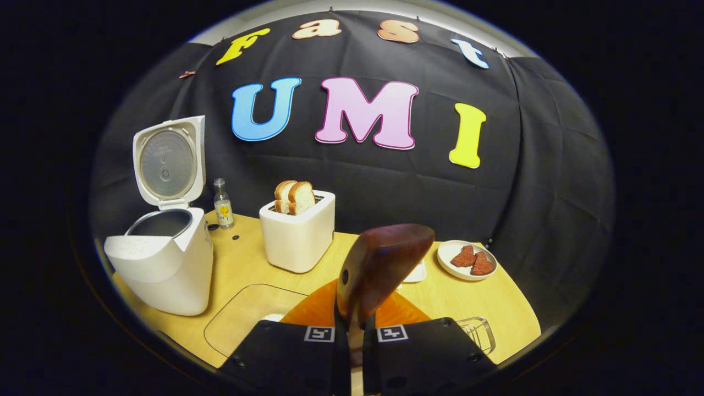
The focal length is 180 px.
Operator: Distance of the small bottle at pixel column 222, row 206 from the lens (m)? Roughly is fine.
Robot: 0.46 metres
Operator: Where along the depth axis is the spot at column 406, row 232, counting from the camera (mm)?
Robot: 71 millimetres
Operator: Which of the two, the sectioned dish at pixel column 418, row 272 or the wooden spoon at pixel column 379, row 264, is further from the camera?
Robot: The sectioned dish
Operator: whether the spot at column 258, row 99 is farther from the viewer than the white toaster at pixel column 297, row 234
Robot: Yes
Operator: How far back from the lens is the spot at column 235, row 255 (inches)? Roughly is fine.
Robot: 15 inches
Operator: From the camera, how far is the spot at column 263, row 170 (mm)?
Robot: 606 millimetres
